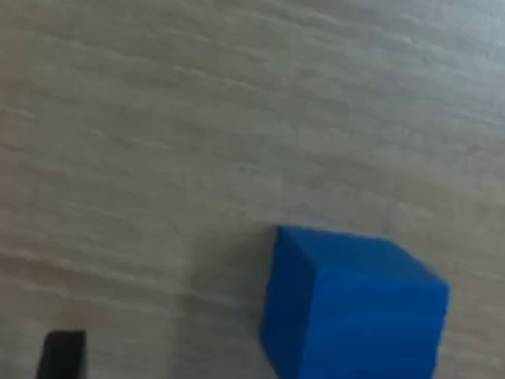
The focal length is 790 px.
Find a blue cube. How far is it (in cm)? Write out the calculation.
Pixel: (354, 313)
Edge pixels: (267, 304), (443, 328)
Size in the image = √((443 - 267)² + (328 - 304)²) = 178 px
Real size ≈ 3.4 cm
Depth = focal length · real size / size in the image = 790 · 3.4 / 178 = 15.1 cm
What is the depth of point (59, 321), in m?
0.164
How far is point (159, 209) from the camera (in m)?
0.163
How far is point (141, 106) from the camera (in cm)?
16.0
